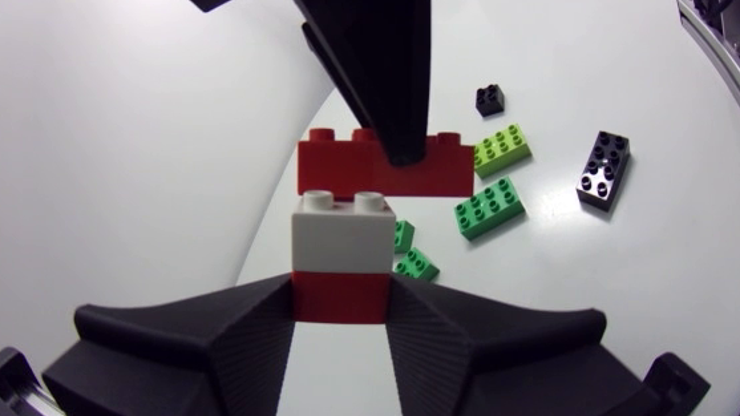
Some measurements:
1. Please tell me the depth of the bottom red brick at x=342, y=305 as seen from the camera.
approximately 9.8 centimetres
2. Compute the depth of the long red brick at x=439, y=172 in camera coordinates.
approximately 10.6 centimetres
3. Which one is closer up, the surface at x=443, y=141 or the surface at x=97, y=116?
the surface at x=443, y=141
